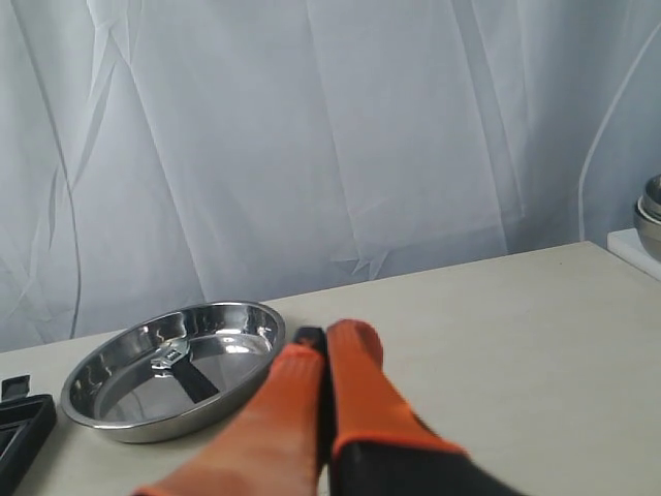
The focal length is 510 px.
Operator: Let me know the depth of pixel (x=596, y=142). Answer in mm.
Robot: 724 mm
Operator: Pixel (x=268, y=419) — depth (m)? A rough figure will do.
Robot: 0.08 m
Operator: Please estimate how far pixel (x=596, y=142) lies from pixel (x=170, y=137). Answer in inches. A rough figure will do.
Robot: 24 in
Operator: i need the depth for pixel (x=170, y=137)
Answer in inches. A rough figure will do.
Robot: 28 in
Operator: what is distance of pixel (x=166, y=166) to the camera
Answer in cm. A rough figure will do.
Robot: 72 cm
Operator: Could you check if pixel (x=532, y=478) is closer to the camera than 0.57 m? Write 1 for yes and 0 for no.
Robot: 1
